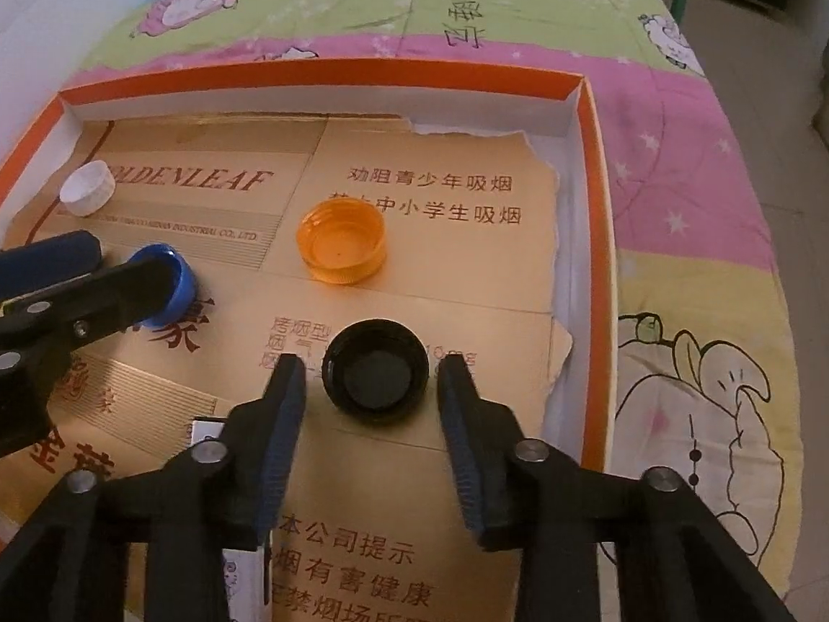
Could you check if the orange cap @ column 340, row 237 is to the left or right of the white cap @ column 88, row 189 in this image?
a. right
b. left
a. right
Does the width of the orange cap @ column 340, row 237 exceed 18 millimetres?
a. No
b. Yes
b. Yes
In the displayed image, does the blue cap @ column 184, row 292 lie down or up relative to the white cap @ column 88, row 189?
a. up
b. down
b. down
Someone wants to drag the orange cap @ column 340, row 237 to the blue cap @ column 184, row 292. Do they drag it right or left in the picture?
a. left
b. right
a. left
